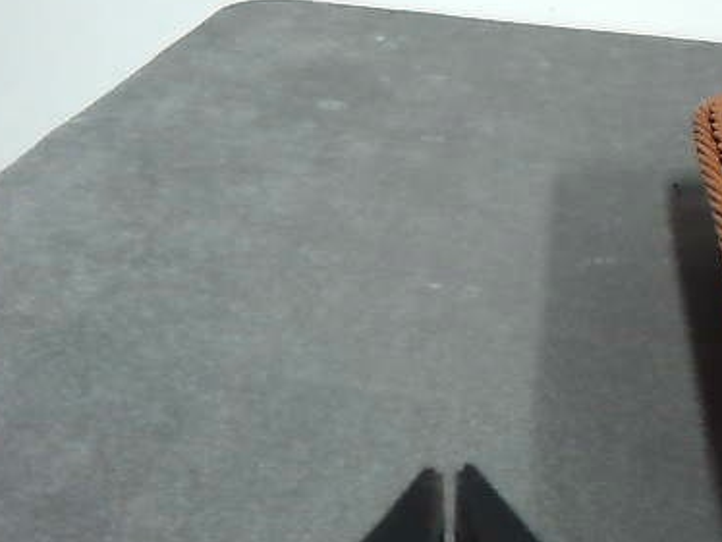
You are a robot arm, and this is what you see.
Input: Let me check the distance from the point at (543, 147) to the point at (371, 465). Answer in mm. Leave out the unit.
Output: 271
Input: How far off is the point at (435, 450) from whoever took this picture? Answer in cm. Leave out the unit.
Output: 28.9
